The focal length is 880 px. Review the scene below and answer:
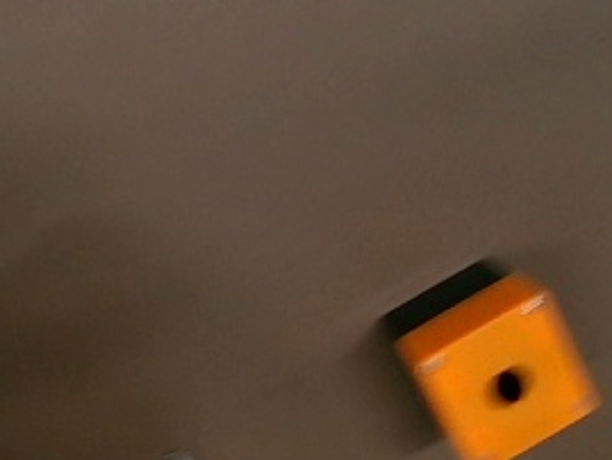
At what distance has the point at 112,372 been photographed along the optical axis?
482 millimetres

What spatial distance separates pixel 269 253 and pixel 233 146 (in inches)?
2.50

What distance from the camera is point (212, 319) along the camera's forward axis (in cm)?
48.8

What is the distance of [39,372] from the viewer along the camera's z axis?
471 mm

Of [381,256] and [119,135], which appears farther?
[381,256]

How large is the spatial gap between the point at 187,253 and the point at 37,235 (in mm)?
80

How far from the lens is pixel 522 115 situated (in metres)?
0.50

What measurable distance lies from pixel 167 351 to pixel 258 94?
150mm

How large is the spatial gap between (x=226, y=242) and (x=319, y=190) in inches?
2.29

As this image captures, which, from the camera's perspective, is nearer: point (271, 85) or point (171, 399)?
point (271, 85)

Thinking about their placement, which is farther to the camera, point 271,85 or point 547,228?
point 547,228

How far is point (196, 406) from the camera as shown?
19.67 inches

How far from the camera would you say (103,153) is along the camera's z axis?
44.9 cm

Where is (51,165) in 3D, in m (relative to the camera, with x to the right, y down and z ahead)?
(-0.132, -0.033, 0.444)

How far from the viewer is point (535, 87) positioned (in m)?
0.50

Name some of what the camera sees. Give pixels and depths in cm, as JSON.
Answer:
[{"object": "orange box", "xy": [499, 374], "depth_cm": 47.4}]

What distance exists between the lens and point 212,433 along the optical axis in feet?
1.66

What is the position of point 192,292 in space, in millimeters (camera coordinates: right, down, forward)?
(-63, 34, 481)
